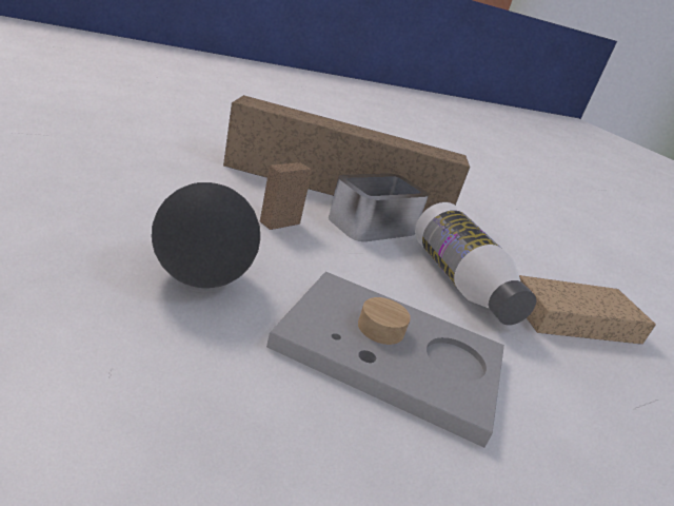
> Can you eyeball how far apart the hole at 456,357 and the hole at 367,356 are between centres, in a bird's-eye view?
About 5.8cm.
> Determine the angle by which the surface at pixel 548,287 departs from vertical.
About 90°.
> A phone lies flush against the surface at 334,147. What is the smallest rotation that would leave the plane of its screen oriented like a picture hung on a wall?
About 0°.
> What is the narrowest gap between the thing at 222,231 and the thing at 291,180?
About 6.2cm.
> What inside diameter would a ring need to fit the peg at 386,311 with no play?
About 3.0cm.
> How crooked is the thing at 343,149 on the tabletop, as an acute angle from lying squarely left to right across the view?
About 7°.
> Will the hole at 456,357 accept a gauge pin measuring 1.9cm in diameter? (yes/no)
Yes.
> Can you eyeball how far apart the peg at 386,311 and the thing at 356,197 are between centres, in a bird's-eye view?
About 17.5cm.
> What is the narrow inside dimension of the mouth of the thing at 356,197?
About 3.7cm.
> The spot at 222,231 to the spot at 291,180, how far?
About 12.6cm.
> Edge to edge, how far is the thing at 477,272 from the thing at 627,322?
About 1.3cm.
